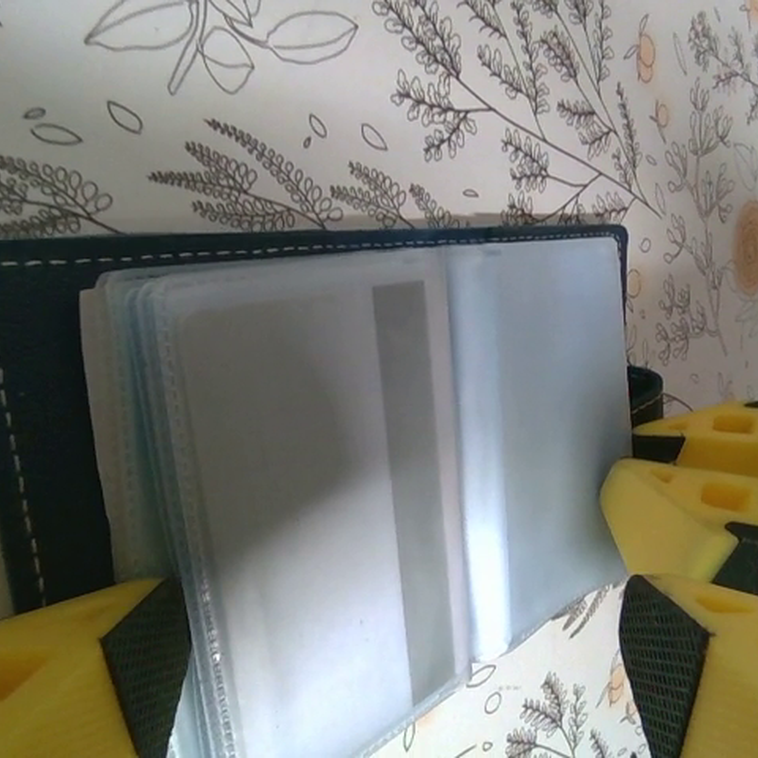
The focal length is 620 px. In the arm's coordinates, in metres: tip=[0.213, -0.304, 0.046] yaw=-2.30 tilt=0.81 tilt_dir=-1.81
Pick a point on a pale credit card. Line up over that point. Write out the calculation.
Pale credit card: pixel (292, 506)
Spot straight below the gripper: (336, 572)
Offset right in the image: about -0.008 m
Offset up in the image: about 0.014 m
Image right, in the arm's axes = (cos(yaw), sin(yaw)) = (cos(-2.30), sin(-2.30)) = (-0.666, -0.746)
Image up, in the arm's axes = (-sin(yaw), cos(yaw)) = (0.746, -0.666)
Move = offset right * image right + offset up * image up = -0.008 * (-0.666, -0.746) + 0.014 * (0.746, -0.666) = (0.016, -0.003) m
New position = tip + move = (0.213, -0.304) + (0.016, -0.003) = (0.229, -0.307) m
Distance to move = sqrt(0.016^2 + (-0.003)^2) = 0.016 m
Already lined up (within 0.02 m)? 0.016 < 0.02, so yes
